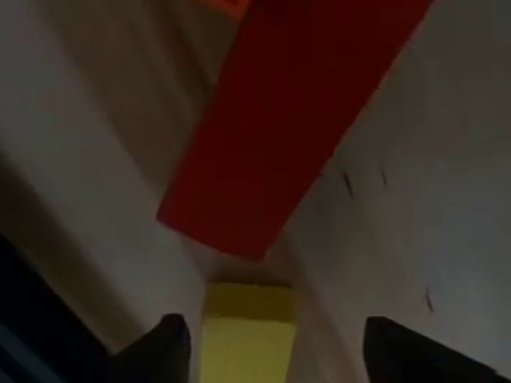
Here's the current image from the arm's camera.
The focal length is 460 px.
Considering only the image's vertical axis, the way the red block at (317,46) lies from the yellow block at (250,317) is up.
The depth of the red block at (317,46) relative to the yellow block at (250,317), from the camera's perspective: closer.
